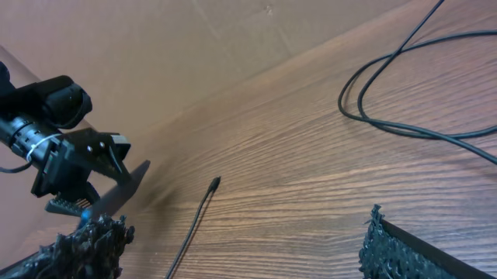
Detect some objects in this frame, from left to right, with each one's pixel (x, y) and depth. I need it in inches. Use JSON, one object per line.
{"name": "black cable", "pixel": [215, 183], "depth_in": 15.4}
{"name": "black cable", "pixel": [402, 129], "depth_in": 10.8}

